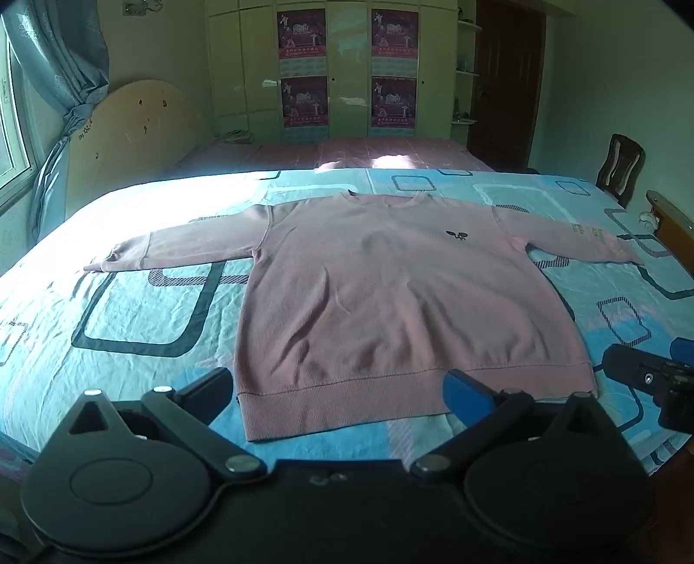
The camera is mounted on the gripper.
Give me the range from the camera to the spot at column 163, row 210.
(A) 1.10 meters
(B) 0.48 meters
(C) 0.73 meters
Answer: (C)
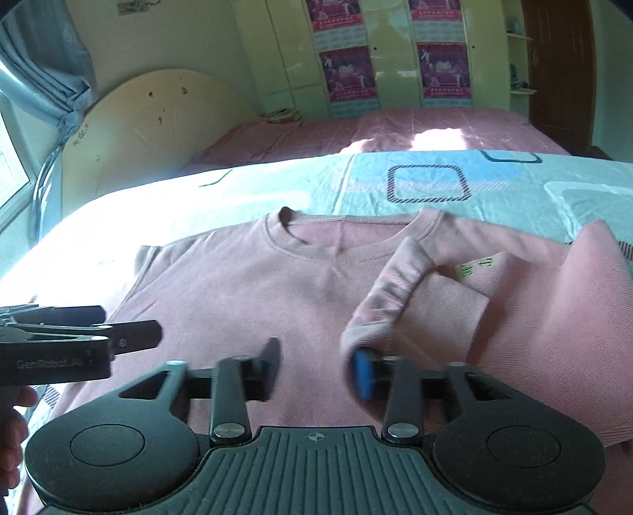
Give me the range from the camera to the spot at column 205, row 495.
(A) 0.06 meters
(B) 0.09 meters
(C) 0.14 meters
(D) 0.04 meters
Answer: (D)
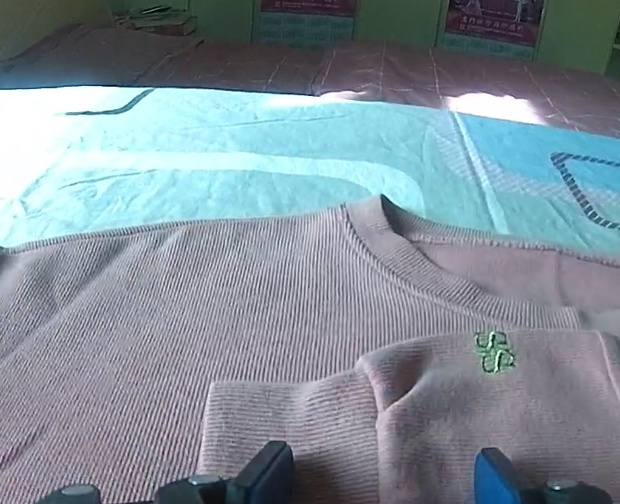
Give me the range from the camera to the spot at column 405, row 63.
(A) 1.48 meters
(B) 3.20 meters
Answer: (A)
